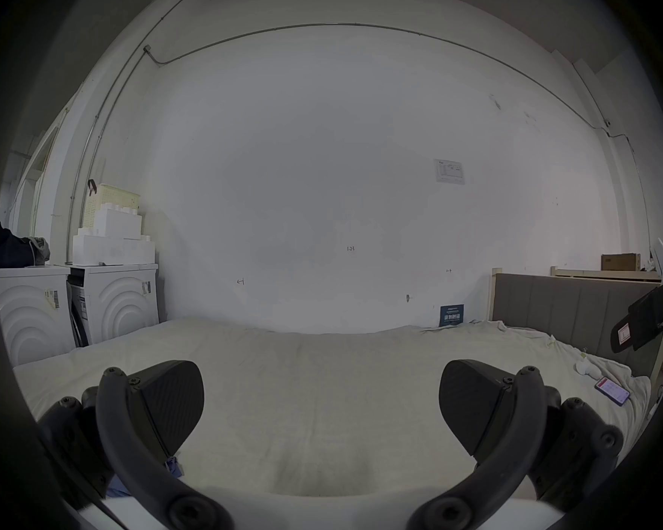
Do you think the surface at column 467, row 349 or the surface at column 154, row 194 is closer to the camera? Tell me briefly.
The surface at column 467, row 349.
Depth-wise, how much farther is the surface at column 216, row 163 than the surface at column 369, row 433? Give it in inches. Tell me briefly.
By about 31.4 inches.
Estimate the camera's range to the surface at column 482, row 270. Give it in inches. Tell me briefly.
About 46.4 inches.
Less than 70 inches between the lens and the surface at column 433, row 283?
Yep
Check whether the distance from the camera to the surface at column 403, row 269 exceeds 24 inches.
Yep
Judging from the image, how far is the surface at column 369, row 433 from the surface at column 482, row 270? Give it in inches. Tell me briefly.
~49.2 inches
